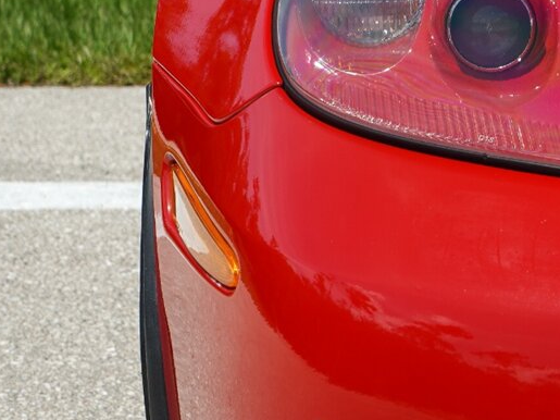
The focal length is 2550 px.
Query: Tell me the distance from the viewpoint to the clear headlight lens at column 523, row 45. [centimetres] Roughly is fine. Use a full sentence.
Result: Relative to the camera, the clear headlight lens at column 523, row 45 sits at a depth of 253 cm.
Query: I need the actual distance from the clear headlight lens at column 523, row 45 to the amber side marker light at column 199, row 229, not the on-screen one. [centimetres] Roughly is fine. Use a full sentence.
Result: The distance separating the clear headlight lens at column 523, row 45 and the amber side marker light at column 199, row 229 is roughly 38 cm.
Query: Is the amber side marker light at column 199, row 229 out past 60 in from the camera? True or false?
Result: True.
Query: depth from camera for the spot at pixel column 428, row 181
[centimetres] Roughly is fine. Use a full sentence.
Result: Seen from the camera, the spot at pixel column 428, row 181 lies at a depth of 242 cm.
